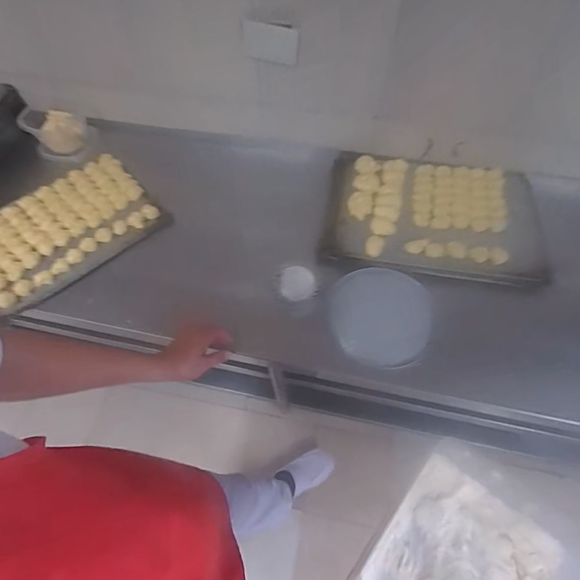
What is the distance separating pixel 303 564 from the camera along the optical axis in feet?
3.892

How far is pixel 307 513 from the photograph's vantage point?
1.233 meters

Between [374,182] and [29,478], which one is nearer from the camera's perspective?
[29,478]

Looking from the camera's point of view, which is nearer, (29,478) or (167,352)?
(29,478)

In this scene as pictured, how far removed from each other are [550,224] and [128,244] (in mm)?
1108

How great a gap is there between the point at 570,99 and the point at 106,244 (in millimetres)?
1126

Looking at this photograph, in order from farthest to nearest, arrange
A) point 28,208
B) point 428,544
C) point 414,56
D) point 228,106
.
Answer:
point 228,106, point 28,208, point 414,56, point 428,544

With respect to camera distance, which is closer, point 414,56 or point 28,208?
point 414,56

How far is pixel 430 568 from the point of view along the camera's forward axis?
54.5 cm

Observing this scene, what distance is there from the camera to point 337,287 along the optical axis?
0.778m

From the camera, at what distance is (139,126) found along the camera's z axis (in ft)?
3.612

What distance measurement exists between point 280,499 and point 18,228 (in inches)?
41.05

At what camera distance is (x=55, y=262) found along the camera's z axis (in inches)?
33.17

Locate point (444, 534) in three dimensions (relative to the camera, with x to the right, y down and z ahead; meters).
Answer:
(0.241, 0.382, 0.566)

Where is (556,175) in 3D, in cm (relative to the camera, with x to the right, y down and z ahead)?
(67.8, -29.2, 92.0)

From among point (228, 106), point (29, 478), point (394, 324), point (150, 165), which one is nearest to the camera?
point (29, 478)

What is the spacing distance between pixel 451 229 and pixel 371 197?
20.0cm

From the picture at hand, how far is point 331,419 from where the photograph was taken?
4.478 ft

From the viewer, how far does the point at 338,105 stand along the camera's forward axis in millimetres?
934

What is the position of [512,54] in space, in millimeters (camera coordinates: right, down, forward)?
(480, -510, 783)

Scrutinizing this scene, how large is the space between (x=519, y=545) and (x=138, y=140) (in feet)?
4.290

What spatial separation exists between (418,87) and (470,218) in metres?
0.338

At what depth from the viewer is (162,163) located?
1.152 meters
